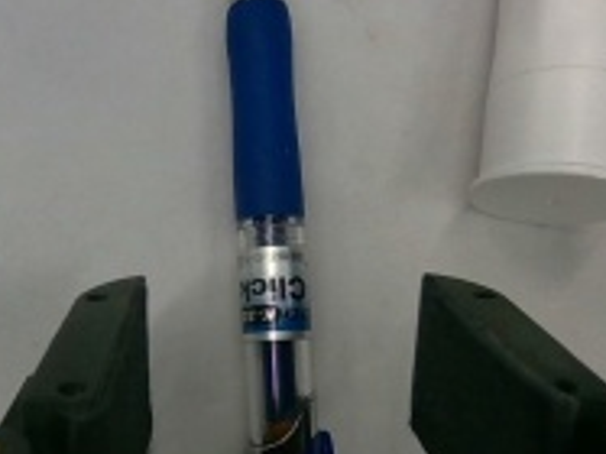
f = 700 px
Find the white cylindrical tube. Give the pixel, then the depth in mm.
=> (565, 53), 117 mm
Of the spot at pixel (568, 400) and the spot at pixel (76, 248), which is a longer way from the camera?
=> the spot at pixel (76, 248)
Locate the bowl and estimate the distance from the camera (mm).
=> not in frame
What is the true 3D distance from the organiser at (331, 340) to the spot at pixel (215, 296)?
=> not in view
